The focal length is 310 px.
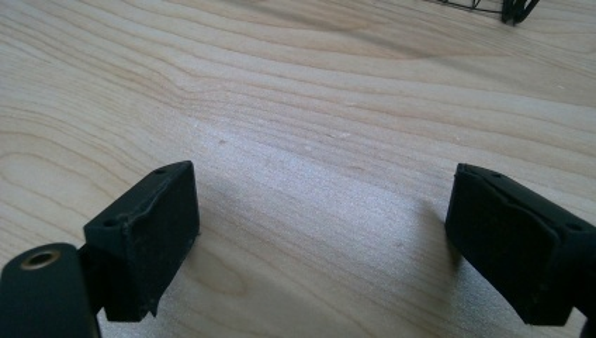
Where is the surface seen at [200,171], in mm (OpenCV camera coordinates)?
(-35, 1, 109)

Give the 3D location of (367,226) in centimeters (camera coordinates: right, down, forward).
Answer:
(2.3, 1.9, 10.1)

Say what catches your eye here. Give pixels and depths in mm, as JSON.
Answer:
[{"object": "table", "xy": [316, 106], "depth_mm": 122}]

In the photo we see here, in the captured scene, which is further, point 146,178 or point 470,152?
point 470,152

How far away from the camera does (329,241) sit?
0.099m

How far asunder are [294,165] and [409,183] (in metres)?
0.041

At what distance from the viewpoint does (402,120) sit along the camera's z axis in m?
0.120

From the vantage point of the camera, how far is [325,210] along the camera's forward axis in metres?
0.103

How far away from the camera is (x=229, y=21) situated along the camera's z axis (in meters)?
0.144

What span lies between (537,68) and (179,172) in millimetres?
152

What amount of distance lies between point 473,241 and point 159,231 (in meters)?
0.078

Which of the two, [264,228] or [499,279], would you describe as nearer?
[499,279]

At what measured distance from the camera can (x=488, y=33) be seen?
0.142 meters

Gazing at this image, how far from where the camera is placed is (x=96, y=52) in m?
0.135

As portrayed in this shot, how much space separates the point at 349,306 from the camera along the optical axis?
0.090 metres

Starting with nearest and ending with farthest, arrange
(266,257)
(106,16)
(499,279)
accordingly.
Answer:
(499,279) → (266,257) → (106,16)

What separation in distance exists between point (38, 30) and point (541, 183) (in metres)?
0.221

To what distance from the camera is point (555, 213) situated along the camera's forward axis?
62 mm
